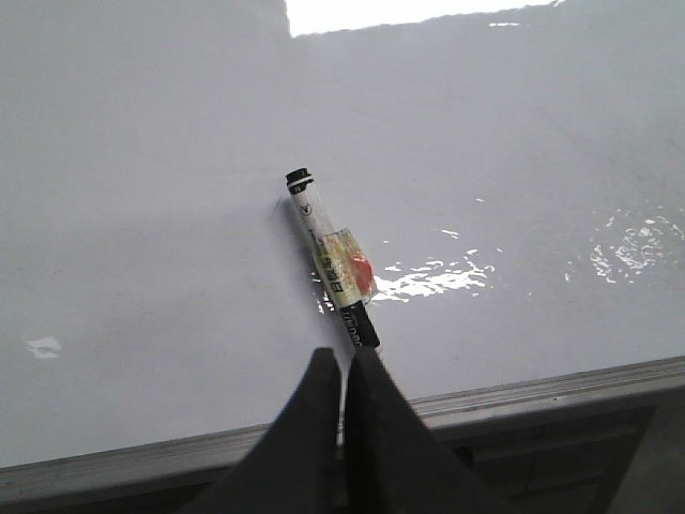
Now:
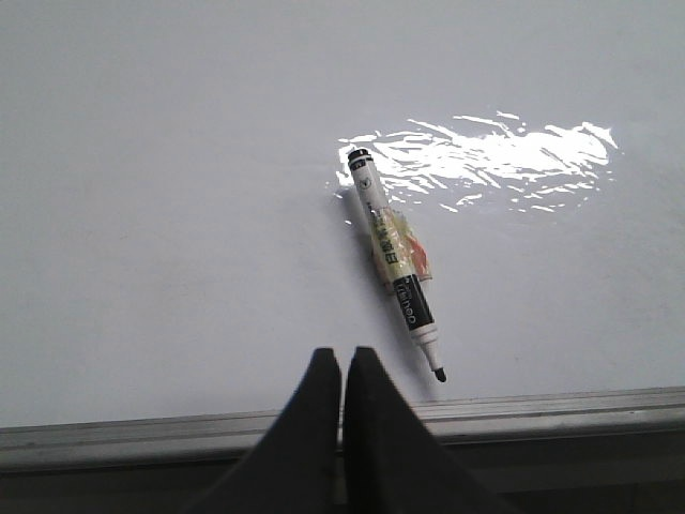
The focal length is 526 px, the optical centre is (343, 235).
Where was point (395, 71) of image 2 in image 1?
[335, 48]
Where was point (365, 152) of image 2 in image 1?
[304, 172]
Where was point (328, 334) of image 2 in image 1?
[279, 354]
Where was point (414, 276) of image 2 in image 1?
[360, 302]
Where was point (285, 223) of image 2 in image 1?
[227, 242]
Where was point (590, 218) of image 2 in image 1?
[534, 211]
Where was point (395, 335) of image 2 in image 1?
[343, 348]
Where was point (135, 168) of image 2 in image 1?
[56, 193]
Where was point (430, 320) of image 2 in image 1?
[376, 343]
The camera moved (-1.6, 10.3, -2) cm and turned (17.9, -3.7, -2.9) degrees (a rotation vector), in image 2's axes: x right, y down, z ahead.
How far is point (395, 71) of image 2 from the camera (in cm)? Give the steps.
In image 1: (335, 48)
Lens distortion: small
Corrected for the turn = (335, 48) rotated by (-17.9, 3.7, 2.9) degrees = (374, 220)
Disparity in y = 220 - 71 = 149 px
Pixels from centre = 220 - 235 = -15 px
Depth = (focal length · move down - pixels from centre · move ahead) / disparity = (526 · 10.3 - (-15) · (-2)) / 149 = (5417.8 - 30) / 149 = 5387.8 / 149 = 36.2 cm
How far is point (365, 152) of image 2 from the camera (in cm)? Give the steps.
In image 1: (304, 172)
Lens distortion: small
Corrected for the turn = (304, 172) rotated by (-17.9, 3.7, 2.9) degrees = (337, 337)
Disparity in y = 337 - 152 = 185 px
Pixels from centre = 337 - 235 = 102 px
Depth = (focal length · move down - pixels from centre · move ahead) / disparity = (526 · 10.3 - 102 · (-2)) / 185 = (5417.8 - (-204)) / 185 = 5621.8 / 185 = 30.4 cm
